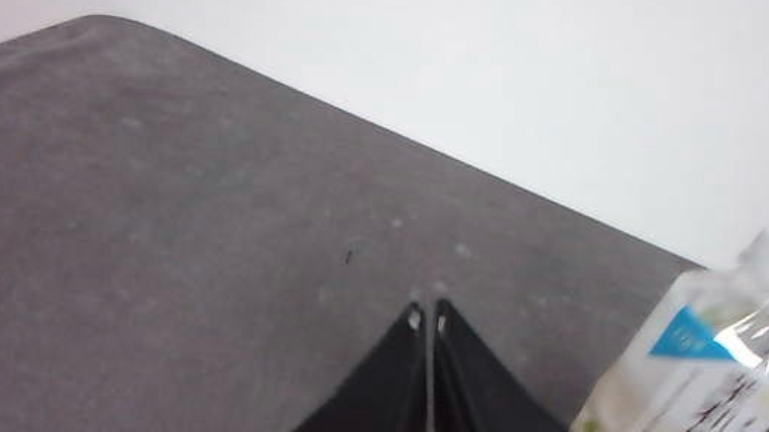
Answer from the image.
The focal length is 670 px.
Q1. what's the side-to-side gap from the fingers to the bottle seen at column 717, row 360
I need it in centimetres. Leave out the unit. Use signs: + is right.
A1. 11.2

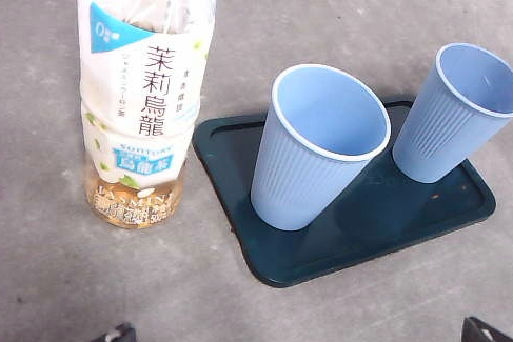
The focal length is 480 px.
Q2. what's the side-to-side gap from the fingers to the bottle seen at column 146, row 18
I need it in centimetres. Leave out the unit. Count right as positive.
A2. -7.0

